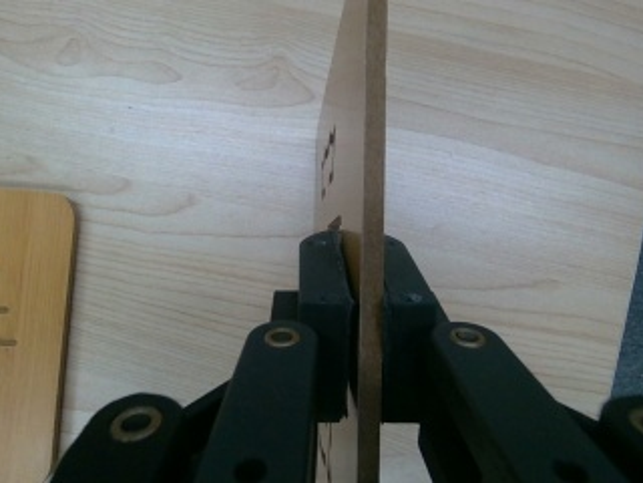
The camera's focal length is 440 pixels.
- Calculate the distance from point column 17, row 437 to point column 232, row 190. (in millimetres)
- It comes to 153 millimetres.
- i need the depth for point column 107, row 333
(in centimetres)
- It's roughly 21.0 centimetres from the lens.
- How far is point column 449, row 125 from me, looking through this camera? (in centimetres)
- Estimated at 21.2 centimetres.
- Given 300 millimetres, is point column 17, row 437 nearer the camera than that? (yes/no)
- yes
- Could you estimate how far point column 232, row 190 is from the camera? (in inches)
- About 8.4 inches from the camera.
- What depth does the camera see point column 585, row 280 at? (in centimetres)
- Looks like 20.9 centimetres.
